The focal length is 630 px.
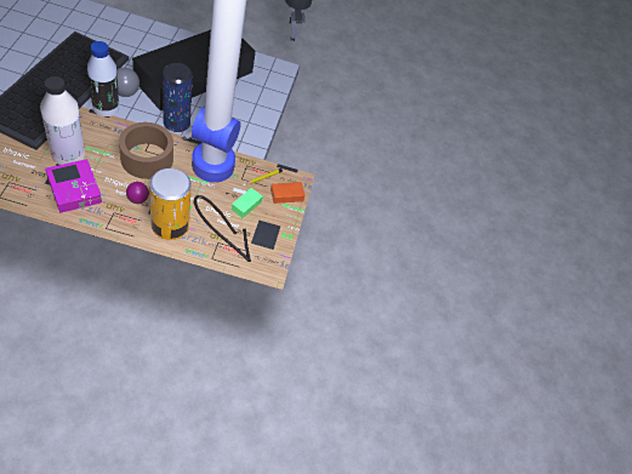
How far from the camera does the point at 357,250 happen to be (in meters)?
1.920

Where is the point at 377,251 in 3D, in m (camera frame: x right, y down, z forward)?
(0.188, 0.045, 1.932)

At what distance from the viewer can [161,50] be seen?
1.277 meters

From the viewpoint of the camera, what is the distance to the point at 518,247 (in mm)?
2049

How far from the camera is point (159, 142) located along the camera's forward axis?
3.937 feet

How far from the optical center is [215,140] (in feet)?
3.616

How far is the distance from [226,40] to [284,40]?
152.6 cm

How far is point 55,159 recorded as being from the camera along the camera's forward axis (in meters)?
1.137

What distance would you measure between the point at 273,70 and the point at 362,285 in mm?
717

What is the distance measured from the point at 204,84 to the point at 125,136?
0.755 ft

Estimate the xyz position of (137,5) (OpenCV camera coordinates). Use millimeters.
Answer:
(-662, -859, 2359)

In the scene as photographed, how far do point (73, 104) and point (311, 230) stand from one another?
38.31 inches

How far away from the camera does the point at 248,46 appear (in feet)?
4.372

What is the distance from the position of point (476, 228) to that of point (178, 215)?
1.261 m

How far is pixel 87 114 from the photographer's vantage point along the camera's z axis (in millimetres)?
1223

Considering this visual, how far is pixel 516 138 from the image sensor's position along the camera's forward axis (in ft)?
7.688

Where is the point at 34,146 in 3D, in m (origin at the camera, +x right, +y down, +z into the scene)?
(-0.510, -0.165, 1.141)

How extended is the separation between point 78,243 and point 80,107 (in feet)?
2.037
